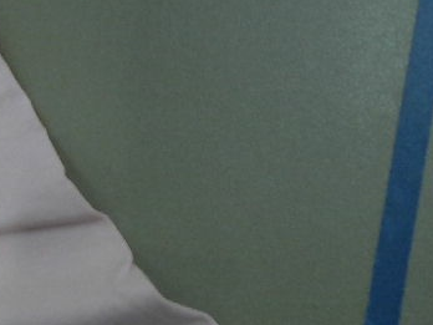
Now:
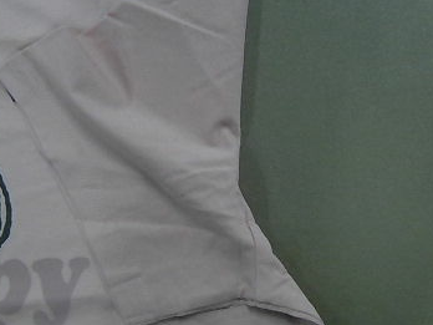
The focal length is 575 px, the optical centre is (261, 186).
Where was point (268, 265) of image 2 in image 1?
out of view
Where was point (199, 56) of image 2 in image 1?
out of view
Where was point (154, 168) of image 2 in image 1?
out of view
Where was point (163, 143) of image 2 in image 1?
out of view
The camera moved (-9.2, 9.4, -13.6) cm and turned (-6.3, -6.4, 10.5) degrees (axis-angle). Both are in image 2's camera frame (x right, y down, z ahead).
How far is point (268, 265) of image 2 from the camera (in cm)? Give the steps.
Same point in image 1: out of view, so can't triangulate
Estimated depth ≈ 31.8 cm
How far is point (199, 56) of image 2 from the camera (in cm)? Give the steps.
Same point in image 1: out of view, so can't triangulate
Estimated depth ≈ 33.1 cm
